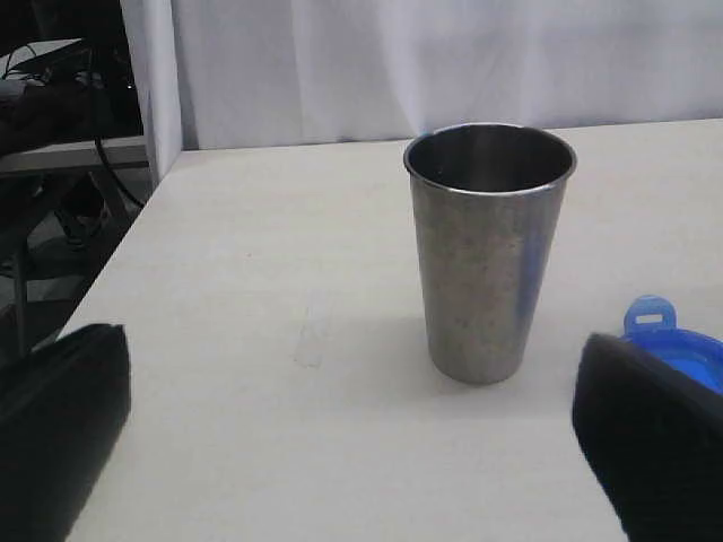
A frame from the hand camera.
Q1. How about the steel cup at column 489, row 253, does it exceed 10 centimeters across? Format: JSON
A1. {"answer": false}

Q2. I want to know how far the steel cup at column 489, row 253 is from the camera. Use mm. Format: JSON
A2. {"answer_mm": 283}

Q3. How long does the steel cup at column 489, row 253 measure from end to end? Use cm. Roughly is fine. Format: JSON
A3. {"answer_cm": 15}

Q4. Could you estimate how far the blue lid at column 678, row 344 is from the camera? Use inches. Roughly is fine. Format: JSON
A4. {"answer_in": 14}

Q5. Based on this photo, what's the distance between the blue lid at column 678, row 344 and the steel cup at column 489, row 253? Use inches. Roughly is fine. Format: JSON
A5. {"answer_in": 7}

